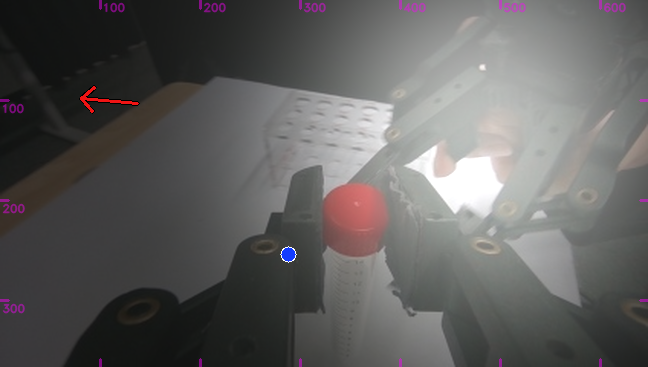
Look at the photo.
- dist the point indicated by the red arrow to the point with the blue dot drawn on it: 86in
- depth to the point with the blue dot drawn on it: 3in
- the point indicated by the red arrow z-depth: 69in
